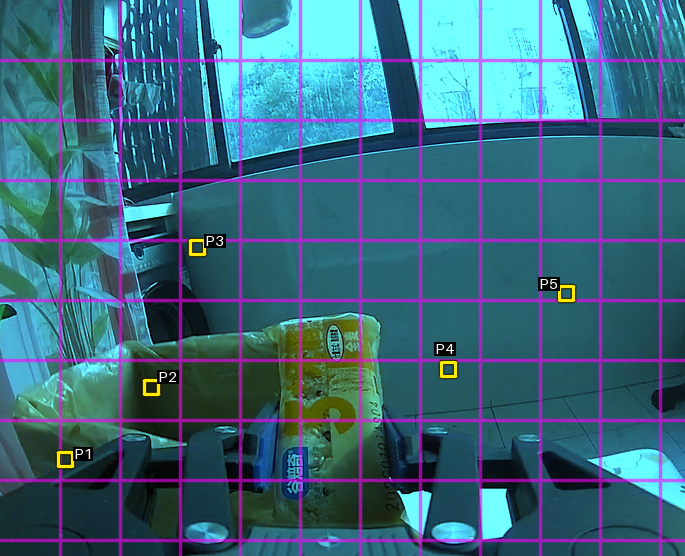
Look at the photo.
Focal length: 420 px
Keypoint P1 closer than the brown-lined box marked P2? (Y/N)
Y
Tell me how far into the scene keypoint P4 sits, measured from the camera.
approx. 4.9ft
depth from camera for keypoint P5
approx. 4.5ft
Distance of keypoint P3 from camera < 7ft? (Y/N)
Y
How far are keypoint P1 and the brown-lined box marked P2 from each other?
approx. 0.7ft
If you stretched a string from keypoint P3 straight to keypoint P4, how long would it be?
approx. 3.4ft
